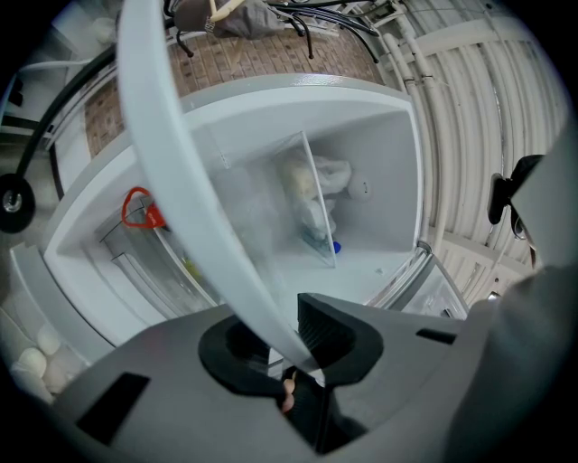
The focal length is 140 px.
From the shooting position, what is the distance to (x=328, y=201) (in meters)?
0.462

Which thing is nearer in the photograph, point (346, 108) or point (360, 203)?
point (346, 108)

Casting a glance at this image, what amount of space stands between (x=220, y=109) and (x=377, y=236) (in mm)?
564

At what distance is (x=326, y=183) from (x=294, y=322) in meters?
0.431

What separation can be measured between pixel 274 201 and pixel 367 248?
0.415 metres

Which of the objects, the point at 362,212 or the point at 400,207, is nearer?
the point at 400,207

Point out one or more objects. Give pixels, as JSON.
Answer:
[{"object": "shelf", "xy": [176, 172]}]

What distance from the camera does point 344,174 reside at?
0.419m

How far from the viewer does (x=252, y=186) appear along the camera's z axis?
526mm

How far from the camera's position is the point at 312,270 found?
1.499 ft

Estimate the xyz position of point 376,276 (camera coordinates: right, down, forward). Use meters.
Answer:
(0.252, 0.139, 0.348)

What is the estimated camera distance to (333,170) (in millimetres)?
425

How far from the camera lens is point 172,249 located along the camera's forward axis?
24.6 cm

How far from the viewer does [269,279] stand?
477 mm

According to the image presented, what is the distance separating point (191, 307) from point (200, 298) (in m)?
0.051

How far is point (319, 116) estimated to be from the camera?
7.76 inches

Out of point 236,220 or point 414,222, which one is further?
point 236,220

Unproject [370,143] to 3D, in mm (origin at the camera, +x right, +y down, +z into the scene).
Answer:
(239, -252, 330)
